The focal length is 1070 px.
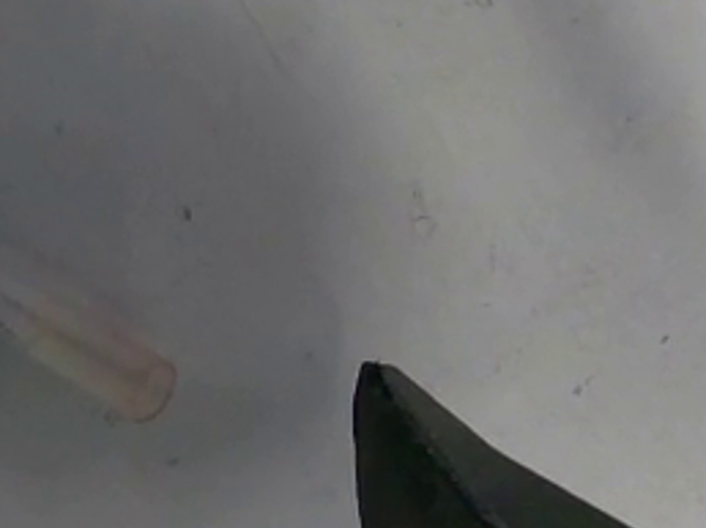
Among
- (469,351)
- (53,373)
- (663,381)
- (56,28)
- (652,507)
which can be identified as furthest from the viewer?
(652,507)

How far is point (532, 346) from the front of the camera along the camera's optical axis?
184 millimetres

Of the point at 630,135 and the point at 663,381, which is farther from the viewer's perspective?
the point at 663,381

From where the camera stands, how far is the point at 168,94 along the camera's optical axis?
0.13m

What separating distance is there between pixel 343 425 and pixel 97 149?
6.8 centimetres

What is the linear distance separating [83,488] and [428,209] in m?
0.07

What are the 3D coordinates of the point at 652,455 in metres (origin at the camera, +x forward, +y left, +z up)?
(0.213, -0.056, -0.036)

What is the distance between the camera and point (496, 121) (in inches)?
6.11

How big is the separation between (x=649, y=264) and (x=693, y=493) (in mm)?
66

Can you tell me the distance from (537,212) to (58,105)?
7.5cm

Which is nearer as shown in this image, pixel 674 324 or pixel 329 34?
pixel 329 34

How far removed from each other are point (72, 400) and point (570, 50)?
8.7cm

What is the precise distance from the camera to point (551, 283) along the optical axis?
0.18m

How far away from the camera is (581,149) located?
0.537ft

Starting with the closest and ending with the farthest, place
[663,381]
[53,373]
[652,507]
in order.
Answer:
[53,373]
[663,381]
[652,507]

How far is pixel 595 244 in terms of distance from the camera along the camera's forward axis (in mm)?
176

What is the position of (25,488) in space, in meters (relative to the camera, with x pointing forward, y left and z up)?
(0.162, 0.051, -0.035)

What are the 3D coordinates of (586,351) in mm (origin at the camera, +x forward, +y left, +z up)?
(190, -39, -15)

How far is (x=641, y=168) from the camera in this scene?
0.17 metres

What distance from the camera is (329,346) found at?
0.17 metres

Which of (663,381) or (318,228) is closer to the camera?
(318,228)

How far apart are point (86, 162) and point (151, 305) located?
2.5 centimetres

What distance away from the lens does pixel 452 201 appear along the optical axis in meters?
0.16
